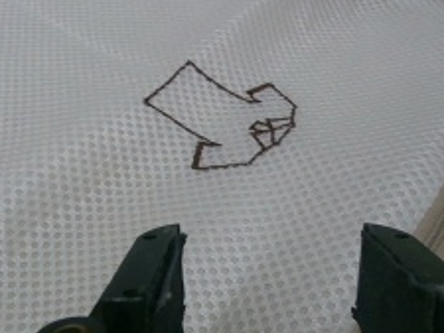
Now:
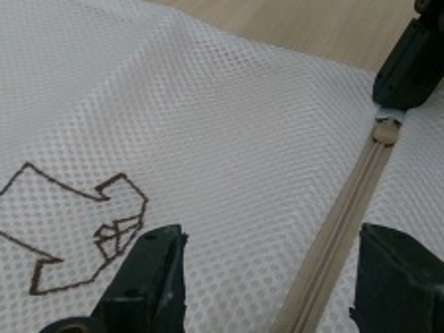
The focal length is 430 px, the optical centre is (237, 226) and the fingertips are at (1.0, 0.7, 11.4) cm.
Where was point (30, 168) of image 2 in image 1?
[191, 66]
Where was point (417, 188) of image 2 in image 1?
out of view
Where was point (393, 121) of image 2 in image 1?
out of view
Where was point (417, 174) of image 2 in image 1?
out of view
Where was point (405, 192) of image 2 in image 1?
out of view
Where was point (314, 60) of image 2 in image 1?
out of view
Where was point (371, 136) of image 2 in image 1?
out of view
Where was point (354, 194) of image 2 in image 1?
out of view
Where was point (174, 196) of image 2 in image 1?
[320, 106]
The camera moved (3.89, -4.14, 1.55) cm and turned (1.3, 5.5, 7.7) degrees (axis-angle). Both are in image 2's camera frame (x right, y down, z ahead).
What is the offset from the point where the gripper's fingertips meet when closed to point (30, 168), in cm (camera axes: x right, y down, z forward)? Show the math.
Match in image 1: (191, 66)
Lens distortion: small
Corrected for the turn = (191, 66) rotated by (-1.3, -5.5, -7.7) degrees = (129, 85)
Disparity in x = 129 - 30 = 99 px
Pixels from centre = 129 - 237 = -108 px
Depth = (focal length * move right - pixels from centre * move ahead) / disparity = (430 * 3.89 - (-108) * 1.55) / 99 = (1672.7 - (-167.4)) / 99 = 1840.1 / 99 = 18.6 cm
Right of the camera = (x - centre x) * depth / focal length = (30 - 237) * 18.6 / 430 = -9.0 cm
Down from the camera = (y - centre y) * depth / focal length = (168 - 226) * 18.6 / 430 = -2.5 cm
From the fingertips = (right, down, depth) - fingertips = (-9.0, -2.5, 18.6) - (1.0, 0.7, 11.4) = (-10.0, -3.2, 7.2) cm
Between the fingers? no
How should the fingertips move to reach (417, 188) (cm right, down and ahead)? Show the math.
Match in image 1: out of view, so can't triangulate
Estimated depth ≈ 18.8 cm
Right of the camera = (x - centre x) * depth / focal length = (417 - 237) * 18.8 / 430 = 7.9 cm
Down from the camera = (y - centre y) * depth / focal length = (188 - 226) * 18.8 / 430 = -1.7 cm
From the fingertips = (right, down, depth) - fingertips = (7.9, -1.7, 18.8) - (1.0, 0.7, 11.4) = (6.9, -2.4, 7.4) cm
Between the fingers? no
